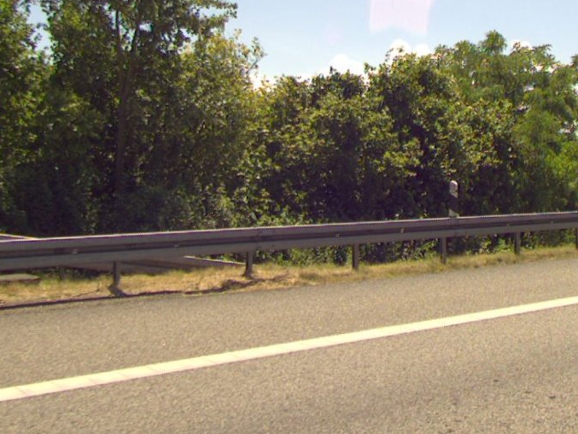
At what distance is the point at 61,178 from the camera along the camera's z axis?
1353cm

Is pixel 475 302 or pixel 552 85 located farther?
pixel 552 85

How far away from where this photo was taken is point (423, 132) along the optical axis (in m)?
19.3

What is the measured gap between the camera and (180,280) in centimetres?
1080

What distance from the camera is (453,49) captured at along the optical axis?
2492 cm

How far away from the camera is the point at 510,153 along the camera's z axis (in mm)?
20253

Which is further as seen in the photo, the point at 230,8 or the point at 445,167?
the point at 445,167

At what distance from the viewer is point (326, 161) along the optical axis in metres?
17.3

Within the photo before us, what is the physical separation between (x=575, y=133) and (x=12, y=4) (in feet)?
48.6

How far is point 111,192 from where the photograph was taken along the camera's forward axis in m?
15.9

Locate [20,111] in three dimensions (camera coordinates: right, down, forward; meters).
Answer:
(-4.80, -1.83, 15.33)

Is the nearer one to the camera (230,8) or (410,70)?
(230,8)

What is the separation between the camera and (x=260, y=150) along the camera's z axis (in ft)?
59.1

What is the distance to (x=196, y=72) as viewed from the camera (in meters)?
15.4

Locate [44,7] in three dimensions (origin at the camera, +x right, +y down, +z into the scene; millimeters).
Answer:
(-4163, -3458, 14472)

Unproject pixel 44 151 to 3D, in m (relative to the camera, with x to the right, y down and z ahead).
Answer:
(-3.85, -1.01, 13.52)

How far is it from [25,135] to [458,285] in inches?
293

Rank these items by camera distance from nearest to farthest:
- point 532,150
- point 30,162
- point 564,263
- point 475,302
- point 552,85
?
point 475,302
point 564,263
point 30,162
point 532,150
point 552,85

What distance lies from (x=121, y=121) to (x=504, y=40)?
14.5m

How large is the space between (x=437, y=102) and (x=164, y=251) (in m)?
10.9

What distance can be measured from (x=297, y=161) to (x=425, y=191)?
10.1 ft

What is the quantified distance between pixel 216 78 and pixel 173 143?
5.08ft

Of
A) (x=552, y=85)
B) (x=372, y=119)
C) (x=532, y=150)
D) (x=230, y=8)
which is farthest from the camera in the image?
(x=552, y=85)
